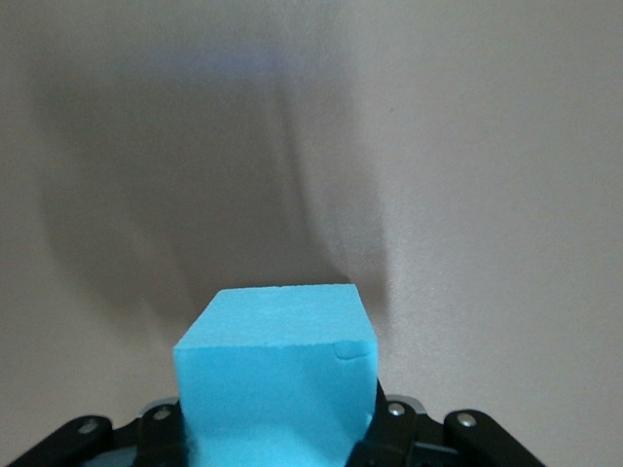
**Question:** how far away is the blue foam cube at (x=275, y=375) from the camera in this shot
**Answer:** 11.0 centimeters

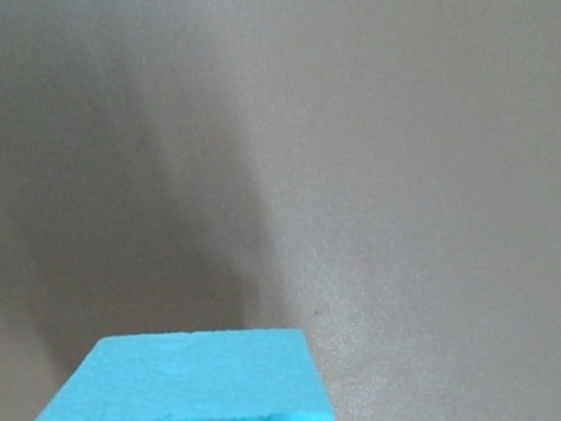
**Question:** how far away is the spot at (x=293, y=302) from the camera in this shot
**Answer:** 21.1 centimeters

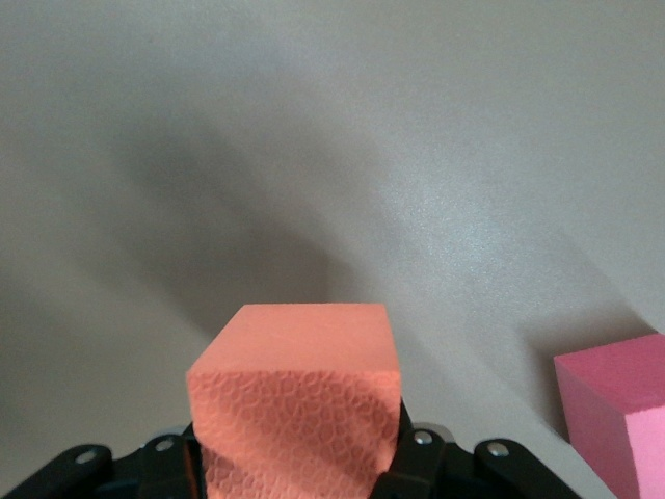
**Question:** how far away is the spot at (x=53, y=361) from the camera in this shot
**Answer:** 23.6 centimeters

